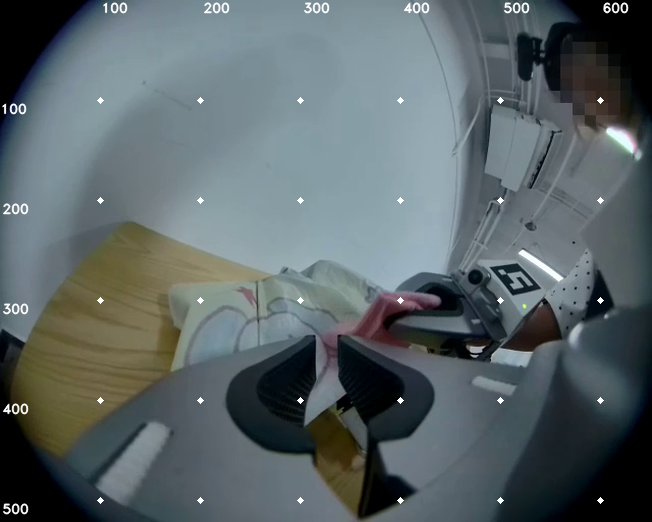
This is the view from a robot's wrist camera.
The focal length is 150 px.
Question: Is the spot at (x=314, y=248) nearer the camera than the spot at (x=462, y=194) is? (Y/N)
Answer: Y

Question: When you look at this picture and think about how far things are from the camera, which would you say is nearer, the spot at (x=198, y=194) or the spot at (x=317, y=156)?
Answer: The spot at (x=198, y=194)

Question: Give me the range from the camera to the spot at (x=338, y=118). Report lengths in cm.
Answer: Approximately 33.0cm

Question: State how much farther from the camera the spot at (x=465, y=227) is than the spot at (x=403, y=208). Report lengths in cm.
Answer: Approximately 179.7cm

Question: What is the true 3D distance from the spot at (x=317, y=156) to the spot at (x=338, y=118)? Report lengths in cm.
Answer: Approximately 12.9cm

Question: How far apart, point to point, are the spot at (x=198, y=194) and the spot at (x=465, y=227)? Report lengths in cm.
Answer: Approximately 396.1cm

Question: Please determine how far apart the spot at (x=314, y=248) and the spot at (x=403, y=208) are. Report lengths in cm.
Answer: Approximately 55.3cm

